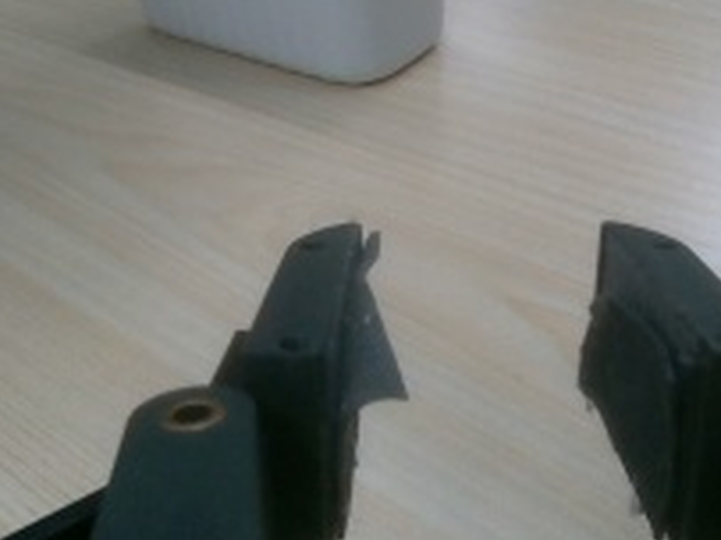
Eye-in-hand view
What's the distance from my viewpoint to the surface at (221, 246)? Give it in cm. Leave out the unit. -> 24.3
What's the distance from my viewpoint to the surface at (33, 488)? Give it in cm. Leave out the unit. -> 18.2
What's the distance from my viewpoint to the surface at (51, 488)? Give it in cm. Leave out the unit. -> 18.2
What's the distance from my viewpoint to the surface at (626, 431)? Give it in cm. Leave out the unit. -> 8.8
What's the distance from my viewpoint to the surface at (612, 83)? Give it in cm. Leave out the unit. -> 30.2
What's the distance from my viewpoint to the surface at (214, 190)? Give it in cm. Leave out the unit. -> 26.7
